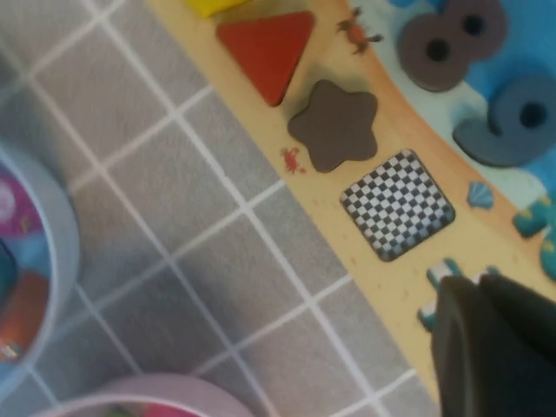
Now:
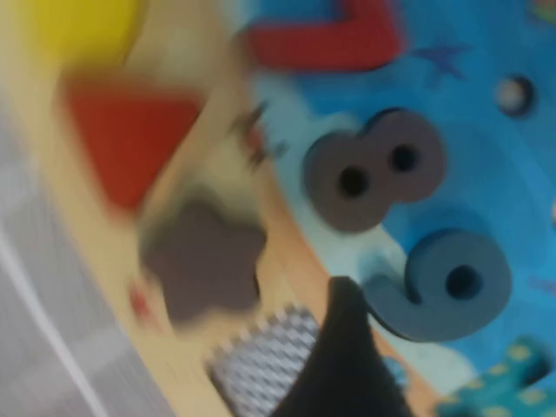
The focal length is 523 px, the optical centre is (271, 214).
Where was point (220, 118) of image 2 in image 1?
[332, 20]
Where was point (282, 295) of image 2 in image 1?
[393, 145]
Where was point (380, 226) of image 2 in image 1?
[463, 82]
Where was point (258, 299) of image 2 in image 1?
[376, 150]
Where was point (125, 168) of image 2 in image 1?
[271, 68]
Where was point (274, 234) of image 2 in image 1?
[382, 100]
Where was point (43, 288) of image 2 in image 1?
[227, 163]
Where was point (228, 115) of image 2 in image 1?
[338, 16]
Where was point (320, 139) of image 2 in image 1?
[408, 22]
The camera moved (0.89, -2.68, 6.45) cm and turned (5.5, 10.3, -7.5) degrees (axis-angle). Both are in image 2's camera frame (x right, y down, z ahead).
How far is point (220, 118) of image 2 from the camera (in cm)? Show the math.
In image 1: (332, 20)
Lens distortion: small
With the camera's turn undone = (332, 20) rotated by (-5.5, -10.3, 7.5) degrees = (258, 80)
Disparity in x = 258 - 220 = 38 px
Pixels from centre = 258 - 271 = -13 px
Depth = (focal length * move right - pixels from centre * move ahead) / disparity = (523 * 0.89 - (-13) * 6.45) / 38 = (465.47 - (-83.85)) / 38 = 549.32 / 38 = 14.5 cm
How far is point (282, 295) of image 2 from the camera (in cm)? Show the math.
In image 1: (393, 145)
Lens distortion: small
With the camera's turn undone = (393, 145) rotated by (-5.5, -10.3, 7.5) degrees = (301, 207)
Disparity in y = 207 - 295 = -88 px
Pixels from centre = 207 - 214 = -7 px
Depth = (focal length * move down - pixels from centre * move ahead) / disparity = (523 * (-2.68) - (-7) * 6.45) / (-88) = (-1401.64 - (-45.15)) / (-88) = -1356.49 / (-88) = 15.4 cm
